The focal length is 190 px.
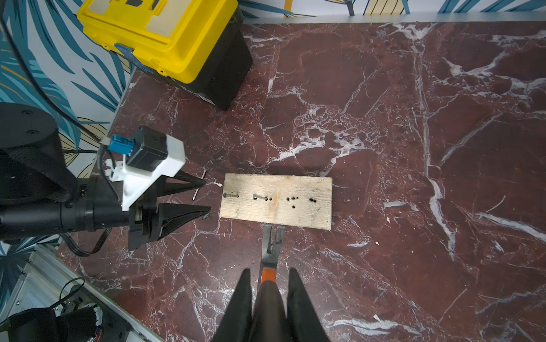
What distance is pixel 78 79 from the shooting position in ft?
1.805

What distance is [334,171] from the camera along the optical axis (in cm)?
35.8

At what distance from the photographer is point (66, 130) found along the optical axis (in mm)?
551

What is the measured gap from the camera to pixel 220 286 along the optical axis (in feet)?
1.212

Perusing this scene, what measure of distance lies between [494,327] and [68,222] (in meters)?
0.530

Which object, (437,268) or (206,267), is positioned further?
(206,267)

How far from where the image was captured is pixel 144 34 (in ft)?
1.080

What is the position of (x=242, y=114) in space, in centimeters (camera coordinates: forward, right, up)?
(44.6, -5.9, 11.5)

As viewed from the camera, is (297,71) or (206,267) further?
(297,71)

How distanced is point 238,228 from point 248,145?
0.165 metres

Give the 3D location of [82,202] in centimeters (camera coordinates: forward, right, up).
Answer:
(20.3, -19.7, -3.4)

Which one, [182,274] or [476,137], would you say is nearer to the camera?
[476,137]

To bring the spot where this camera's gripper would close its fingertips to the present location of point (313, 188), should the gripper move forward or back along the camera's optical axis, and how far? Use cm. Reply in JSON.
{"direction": "forward", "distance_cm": 22.8}

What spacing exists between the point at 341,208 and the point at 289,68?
0.306m

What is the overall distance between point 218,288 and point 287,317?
364 mm

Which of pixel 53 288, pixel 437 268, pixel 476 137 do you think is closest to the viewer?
pixel 437 268

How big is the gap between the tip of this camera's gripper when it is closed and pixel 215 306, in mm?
345

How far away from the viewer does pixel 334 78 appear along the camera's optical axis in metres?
0.400

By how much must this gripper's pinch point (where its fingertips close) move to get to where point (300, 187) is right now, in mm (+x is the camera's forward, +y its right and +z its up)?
(235, 55, 21)

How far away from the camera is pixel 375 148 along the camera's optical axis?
0.347 metres

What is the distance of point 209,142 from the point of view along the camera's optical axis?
1.493 ft

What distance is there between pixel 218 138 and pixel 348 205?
30.9 centimetres

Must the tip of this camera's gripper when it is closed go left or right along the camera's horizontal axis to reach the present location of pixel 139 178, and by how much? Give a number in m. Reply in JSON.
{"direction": "left", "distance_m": 0.133}

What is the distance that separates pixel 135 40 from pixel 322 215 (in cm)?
42.3

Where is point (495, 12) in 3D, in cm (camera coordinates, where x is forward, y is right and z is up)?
(35.5, 42.2, 26.8)

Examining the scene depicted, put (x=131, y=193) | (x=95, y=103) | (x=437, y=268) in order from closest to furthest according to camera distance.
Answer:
(x=131, y=193), (x=437, y=268), (x=95, y=103)

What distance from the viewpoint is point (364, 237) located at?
32.0 centimetres
